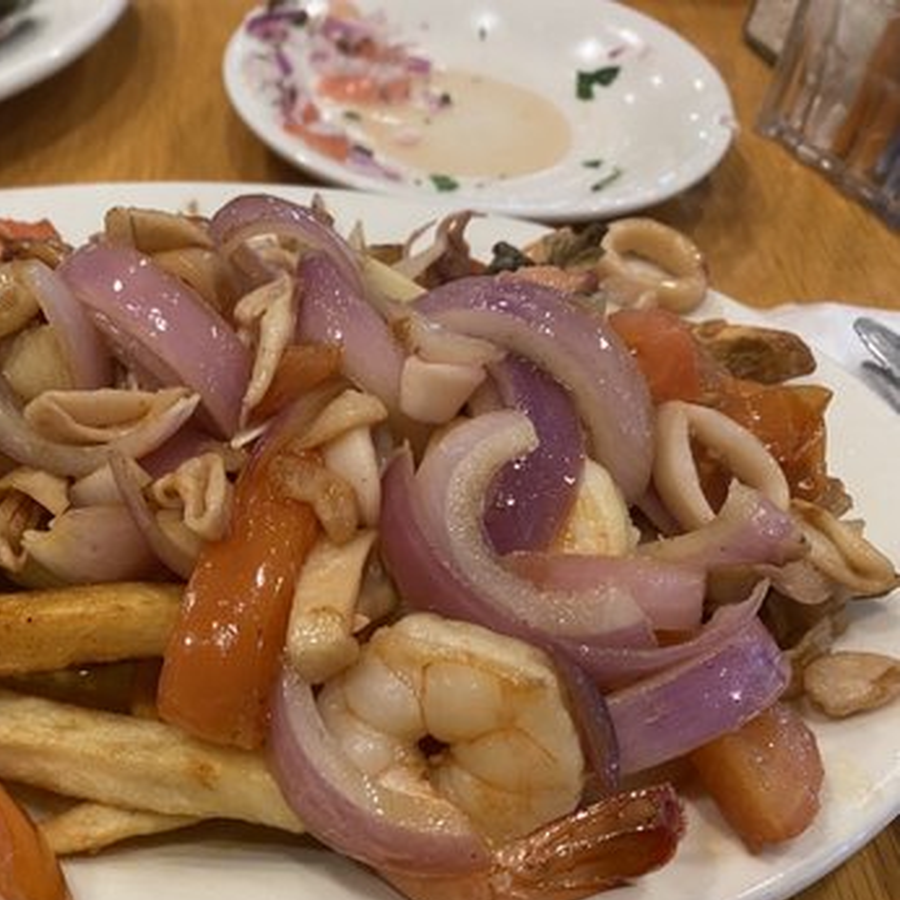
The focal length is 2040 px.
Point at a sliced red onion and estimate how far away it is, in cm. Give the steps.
Position in the image: (464, 550)
Endpoints: (394, 459), (646, 646)
Size in the image = √((646 - 394)² + (646 - 459)²) = 314 px
Physical size ≈ 5.6 cm
Depth = focal length × physical size / size in the image = 2040 × 5.6 / 314 = 36.4 cm
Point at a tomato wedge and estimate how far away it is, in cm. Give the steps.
Position in the image: (238, 617)
Endpoints: (201, 737), (277, 456)
Size in the image = √((277 - 201)² + (737 - 456)²) = 291 px
Physical size ≈ 5.2 cm
Depth = focal length × physical size / size in the image = 2040 × 5.2 / 291 = 36.5 cm
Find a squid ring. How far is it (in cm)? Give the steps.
Position in the image: (721, 446)
Endpoints: (656, 440), (786, 487)
Size in the image = √((786 - 656)² + (487 - 440)²) = 138 px
Physical size ≈ 2.7 cm
Depth = focal length × physical size / size in the image = 2040 × 2.7 / 138 = 39.9 cm
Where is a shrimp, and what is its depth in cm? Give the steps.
Position in the image: (490, 773)
Endpoints: (365, 648), (609, 888)
Size in the image = √((609 - 365)² + (888 - 648)²) = 342 px
Physical size ≈ 5.9 cm
Depth = focal length × physical size / size in the image = 2040 × 5.9 / 342 = 35.2 cm
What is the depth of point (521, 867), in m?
0.343
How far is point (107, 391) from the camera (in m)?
0.387
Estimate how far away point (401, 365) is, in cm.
38.9
